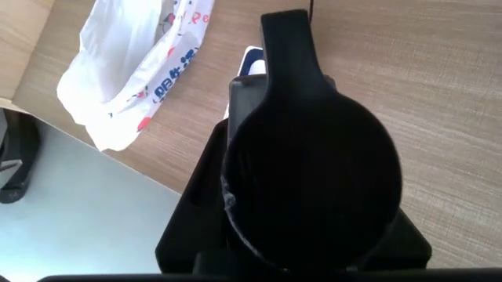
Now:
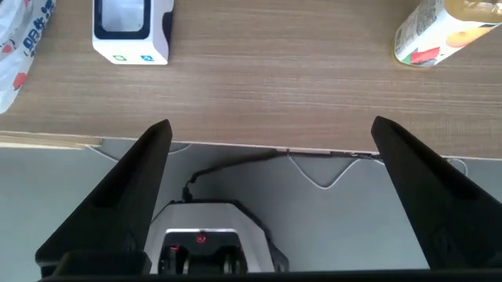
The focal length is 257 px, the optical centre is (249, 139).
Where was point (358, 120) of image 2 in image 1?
out of view
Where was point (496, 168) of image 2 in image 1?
out of view
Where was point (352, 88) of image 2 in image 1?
out of view
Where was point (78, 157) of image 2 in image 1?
hidden
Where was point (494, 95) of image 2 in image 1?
out of view
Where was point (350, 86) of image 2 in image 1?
out of view
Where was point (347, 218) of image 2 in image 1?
out of view
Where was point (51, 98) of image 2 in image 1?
[163, 148]
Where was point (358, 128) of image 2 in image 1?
out of view
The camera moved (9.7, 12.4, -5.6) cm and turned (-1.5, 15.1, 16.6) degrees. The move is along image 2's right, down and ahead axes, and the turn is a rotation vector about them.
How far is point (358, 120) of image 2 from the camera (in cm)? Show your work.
Match in image 1: out of view, so can't triangulate
Depth ≈ 35.6 cm
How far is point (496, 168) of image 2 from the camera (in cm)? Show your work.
Match in image 1: out of view, so can't triangulate
Depth ≈ 97.0 cm
